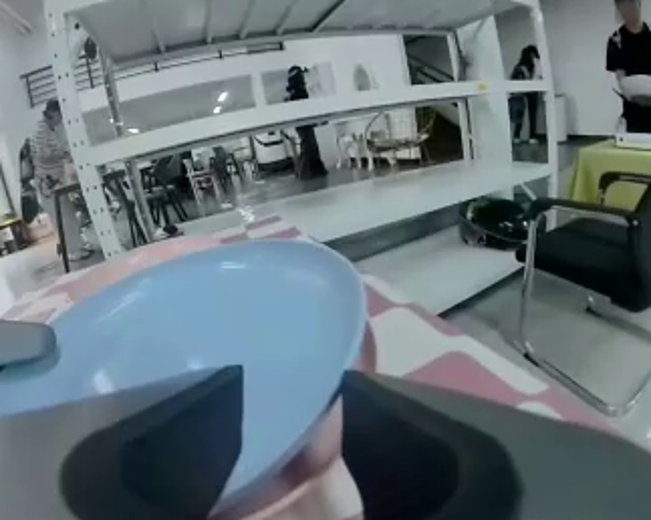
Which of pixel (256, 55) or pixel (529, 21) is the shorter distance from the camera?
pixel (529, 21)

Is pixel (91, 164) more in the foreground than pixel (315, 134)? Reply YES or NO.
YES

Camera-to-pixel (464, 204) range? No need to be exact.
6 feet

